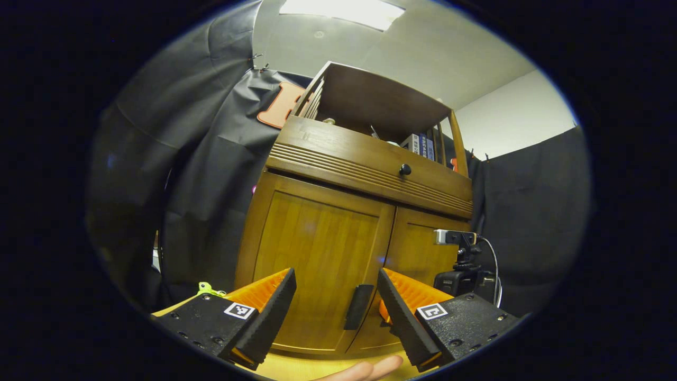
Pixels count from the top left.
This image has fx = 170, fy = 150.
**how far away is the spot at x=330, y=209 from the spot at x=242, y=127
Report lengths in mm.**
628 mm

**What depth would a depth sensor at the camera report for the spot at x=231, y=155, in mm?**
561 mm

**Depth check: which is nearer the camera, the spot at x=417, y=219 or the spot at x=274, y=215?**
The spot at x=274, y=215

**Distance from the spot at x=430, y=165 to the spot at x=299, y=129, in mm?**
319 mm

**Does the spot at x=299, y=129 lie farther from the camera than the spot at x=242, y=127?**
No

